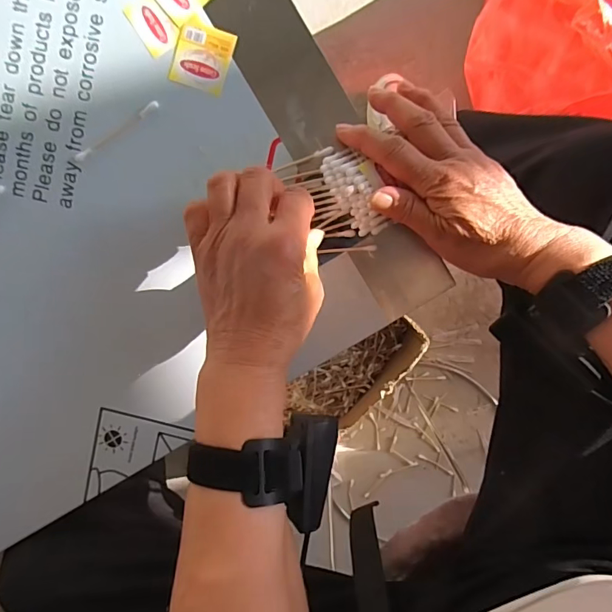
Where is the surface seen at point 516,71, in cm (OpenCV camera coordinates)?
(31.3, -34.7, 65.6)

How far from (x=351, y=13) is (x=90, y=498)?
2.601 feet

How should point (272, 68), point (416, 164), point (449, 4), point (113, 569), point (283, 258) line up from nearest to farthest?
point (283, 258) → point (416, 164) → point (272, 68) → point (113, 569) → point (449, 4)

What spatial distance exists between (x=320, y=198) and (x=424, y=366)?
1.796ft

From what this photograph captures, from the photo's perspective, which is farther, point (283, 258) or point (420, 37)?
point (420, 37)

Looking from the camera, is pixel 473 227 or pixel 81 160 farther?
pixel 81 160

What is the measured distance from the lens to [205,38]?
0.317 metres

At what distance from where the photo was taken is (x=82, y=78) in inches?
12.75

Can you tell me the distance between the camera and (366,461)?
81.6 cm

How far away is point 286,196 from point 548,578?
28.5 centimetres

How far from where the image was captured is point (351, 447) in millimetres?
817

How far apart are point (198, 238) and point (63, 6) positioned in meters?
0.205

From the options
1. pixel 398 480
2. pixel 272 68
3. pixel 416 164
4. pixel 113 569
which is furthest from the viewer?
pixel 398 480

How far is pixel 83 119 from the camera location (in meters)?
0.328

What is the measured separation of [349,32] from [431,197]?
0.600 meters

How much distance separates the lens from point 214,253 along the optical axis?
0.274 m

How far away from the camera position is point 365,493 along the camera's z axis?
818 mm

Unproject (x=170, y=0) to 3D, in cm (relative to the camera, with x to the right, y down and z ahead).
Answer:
(-9.6, -21.7, 31.5)

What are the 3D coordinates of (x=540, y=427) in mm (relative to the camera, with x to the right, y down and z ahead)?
(166, 86, 313)

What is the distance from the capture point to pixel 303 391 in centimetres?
72.3

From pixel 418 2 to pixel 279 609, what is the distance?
856mm

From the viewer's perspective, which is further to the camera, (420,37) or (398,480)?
(398,480)

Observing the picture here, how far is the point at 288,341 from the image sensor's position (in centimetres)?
26.8
